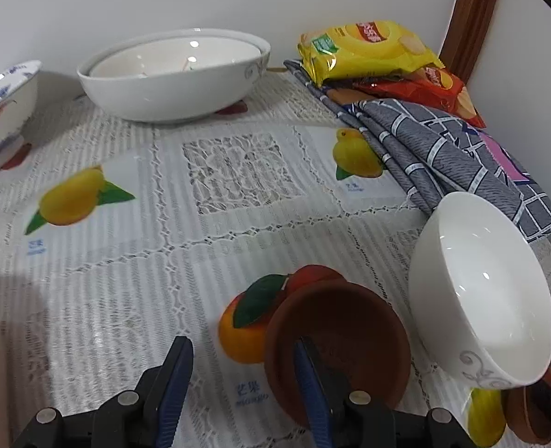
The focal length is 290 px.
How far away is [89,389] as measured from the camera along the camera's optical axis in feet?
0.341

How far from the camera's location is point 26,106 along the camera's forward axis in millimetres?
188

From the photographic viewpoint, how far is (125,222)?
0.173 m

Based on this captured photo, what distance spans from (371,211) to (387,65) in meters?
0.226

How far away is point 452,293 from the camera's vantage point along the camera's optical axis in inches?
4.13

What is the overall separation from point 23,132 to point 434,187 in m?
0.456

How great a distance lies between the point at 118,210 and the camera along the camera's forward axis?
178 millimetres

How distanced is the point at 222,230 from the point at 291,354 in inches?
3.61

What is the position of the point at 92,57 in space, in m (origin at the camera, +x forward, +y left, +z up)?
(0.230, 0.191, 0.199)

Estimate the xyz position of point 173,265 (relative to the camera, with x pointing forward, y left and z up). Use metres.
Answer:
(0.159, 0.060, -0.023)

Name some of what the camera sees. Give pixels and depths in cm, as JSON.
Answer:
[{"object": "small brown bowl", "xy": [340, 349], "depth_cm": 13.2}, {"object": "plain white bowl", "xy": [479, 293], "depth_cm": 17.1}, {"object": "wide white bowl", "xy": [174, 76], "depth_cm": 18.8}]

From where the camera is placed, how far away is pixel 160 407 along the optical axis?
0.209ft

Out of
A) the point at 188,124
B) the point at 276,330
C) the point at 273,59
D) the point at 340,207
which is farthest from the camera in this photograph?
the point at 273,59

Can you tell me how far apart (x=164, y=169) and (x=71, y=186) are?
77 millimetres

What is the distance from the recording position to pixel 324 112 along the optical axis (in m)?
0.312

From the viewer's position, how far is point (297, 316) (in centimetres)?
12.7

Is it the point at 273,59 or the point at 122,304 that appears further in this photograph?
the point at 273,59

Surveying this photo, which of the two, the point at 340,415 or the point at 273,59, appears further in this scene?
the point at 273,59
